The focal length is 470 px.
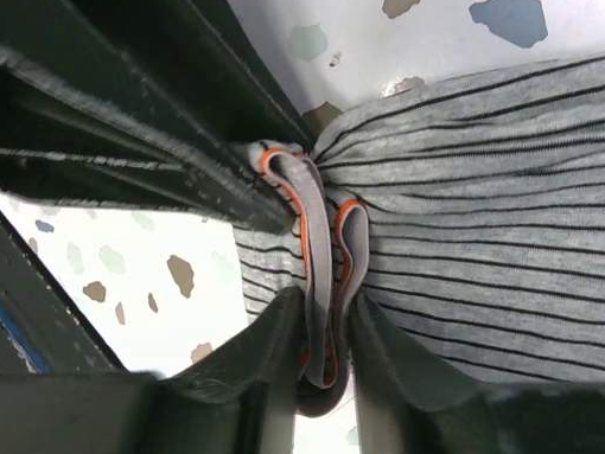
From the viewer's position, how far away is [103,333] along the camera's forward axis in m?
0.252

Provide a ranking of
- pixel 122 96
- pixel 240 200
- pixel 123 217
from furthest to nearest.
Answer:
pixel 123 217
pixel 240 200
pixel 122 96

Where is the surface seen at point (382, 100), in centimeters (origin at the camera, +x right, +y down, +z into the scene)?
(2.3, -3.6, 13.1)

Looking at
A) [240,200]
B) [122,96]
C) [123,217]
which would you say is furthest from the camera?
[123,217]

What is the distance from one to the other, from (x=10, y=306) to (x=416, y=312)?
0.269 m

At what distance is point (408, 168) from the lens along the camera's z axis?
12.9cm

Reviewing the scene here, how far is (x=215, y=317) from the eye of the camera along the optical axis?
0.201 metres

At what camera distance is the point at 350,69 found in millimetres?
139

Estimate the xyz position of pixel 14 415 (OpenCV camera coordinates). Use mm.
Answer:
(-20, 13, 33)

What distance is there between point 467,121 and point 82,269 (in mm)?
208

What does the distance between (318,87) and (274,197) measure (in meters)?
0.042

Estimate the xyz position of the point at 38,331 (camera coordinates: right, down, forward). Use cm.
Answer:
(-15.9, 6.3, 28.6)

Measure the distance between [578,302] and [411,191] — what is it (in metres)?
0.052

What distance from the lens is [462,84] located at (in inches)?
4.69

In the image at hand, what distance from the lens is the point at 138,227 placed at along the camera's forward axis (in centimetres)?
21.2

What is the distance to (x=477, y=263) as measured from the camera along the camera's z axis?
127 millimetres

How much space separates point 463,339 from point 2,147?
0.129 metres

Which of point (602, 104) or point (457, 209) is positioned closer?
point (602, 104)

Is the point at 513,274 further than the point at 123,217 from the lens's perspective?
No

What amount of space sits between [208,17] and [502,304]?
0.105 m

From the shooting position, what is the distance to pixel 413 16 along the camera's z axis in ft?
0.412

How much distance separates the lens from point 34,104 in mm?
112

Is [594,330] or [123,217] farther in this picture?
[123,217]
